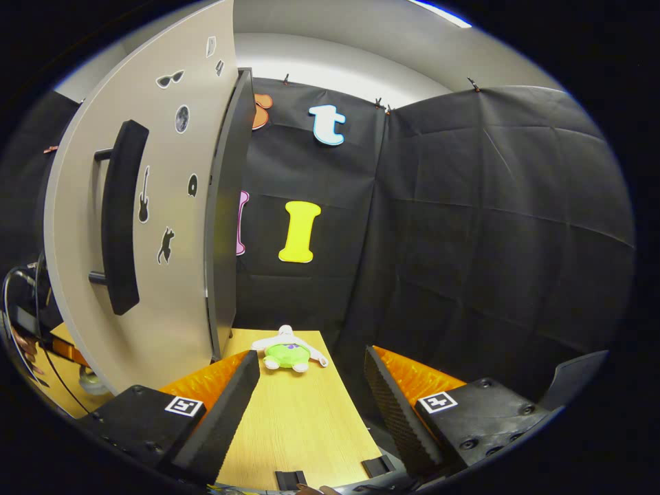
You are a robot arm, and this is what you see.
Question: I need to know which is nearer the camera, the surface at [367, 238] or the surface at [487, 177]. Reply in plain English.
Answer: It's the surface at [487, 177].

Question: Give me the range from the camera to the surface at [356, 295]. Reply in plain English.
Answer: Depth: 1129 millimetres.

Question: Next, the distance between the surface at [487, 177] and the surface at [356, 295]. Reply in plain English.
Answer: It's about 885 millimetres.

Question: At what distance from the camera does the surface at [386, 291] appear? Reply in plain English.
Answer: Around 989 millimetres.

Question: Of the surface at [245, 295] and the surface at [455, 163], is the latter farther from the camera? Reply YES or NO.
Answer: NO

